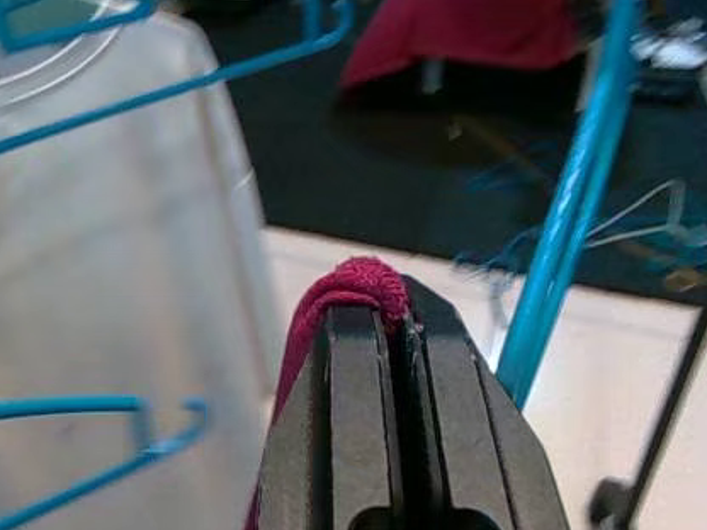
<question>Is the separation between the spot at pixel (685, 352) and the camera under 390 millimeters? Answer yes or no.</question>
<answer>No.</answer>
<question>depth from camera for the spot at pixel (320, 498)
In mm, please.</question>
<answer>70 millimeters.</answer>
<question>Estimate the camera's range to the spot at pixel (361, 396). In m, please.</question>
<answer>0.078 meters.</answer>
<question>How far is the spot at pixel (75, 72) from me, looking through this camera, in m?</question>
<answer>0.408 meters.</answer>
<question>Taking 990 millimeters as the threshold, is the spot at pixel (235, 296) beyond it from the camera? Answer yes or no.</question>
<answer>No.</answer>
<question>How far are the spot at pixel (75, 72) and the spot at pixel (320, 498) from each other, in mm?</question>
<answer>405 millimeters.</answer>
